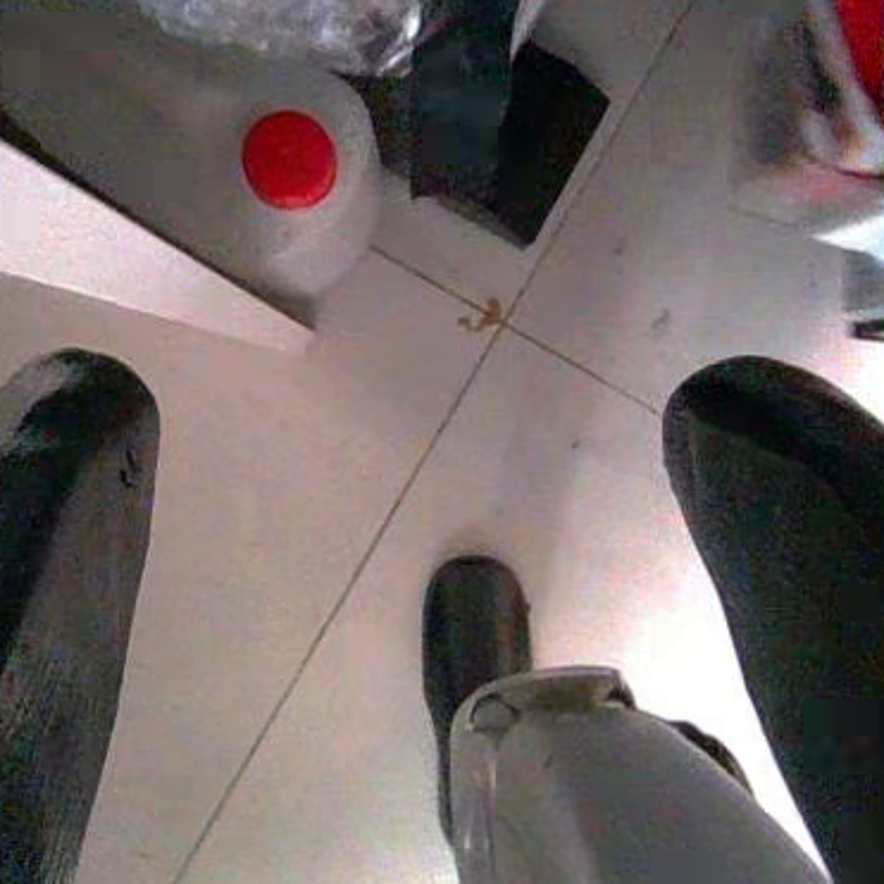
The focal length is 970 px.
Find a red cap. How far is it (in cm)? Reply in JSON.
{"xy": [289, 151], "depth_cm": 43.7}
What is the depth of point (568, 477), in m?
0.660
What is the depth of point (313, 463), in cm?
66.9
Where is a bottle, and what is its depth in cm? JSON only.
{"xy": [241, 153], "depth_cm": 44.1}
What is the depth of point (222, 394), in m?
0.674
